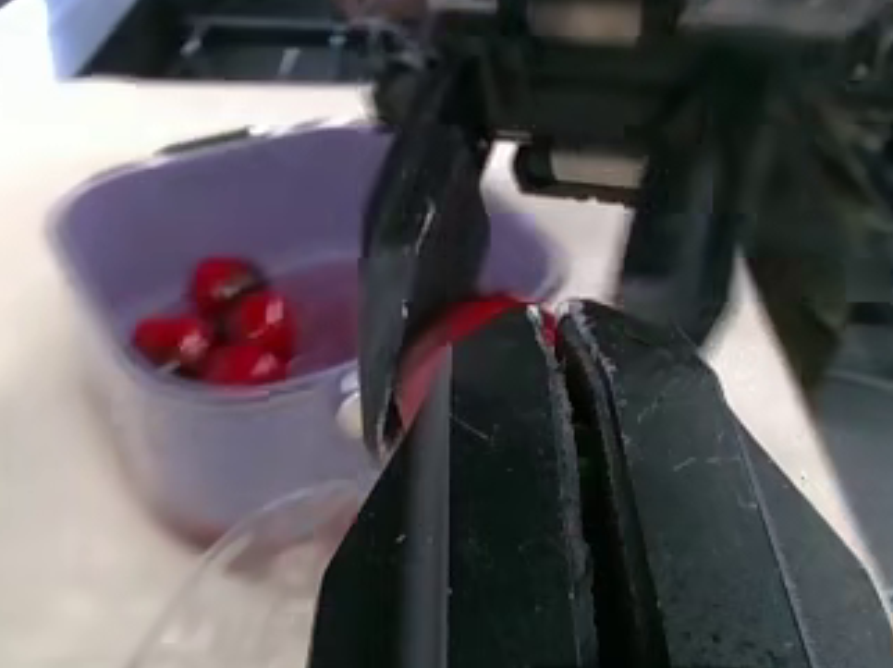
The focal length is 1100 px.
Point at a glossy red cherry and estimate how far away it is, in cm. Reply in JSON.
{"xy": [259, 320], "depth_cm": 38.7}
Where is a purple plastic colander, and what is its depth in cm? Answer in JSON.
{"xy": [214, 453], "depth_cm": 30.7}
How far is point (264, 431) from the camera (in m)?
0.303
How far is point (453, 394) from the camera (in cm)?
7.5
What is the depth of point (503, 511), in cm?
6.5
